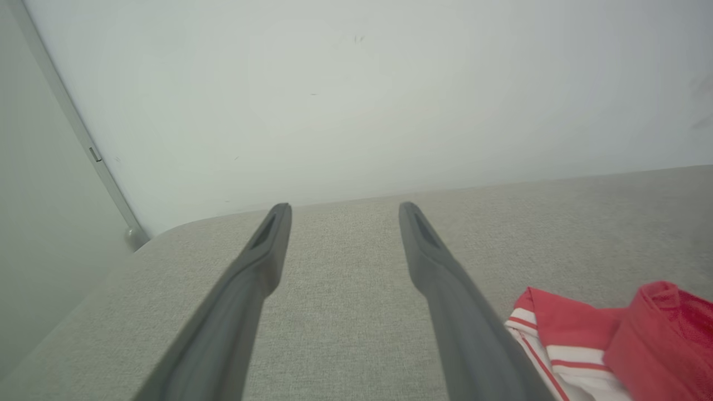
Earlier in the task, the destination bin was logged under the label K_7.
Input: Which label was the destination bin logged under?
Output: K_7
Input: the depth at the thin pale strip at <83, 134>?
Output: 0.611 meters
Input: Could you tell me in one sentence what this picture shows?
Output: Two grey gripper fingers reach over a grey surface in front of a pale wall, with some red and white striped fabric lying off to one side.
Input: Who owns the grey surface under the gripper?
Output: Can't tell from the photo.
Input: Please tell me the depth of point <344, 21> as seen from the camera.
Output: 0.516 meters
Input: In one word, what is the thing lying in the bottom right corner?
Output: Cloth
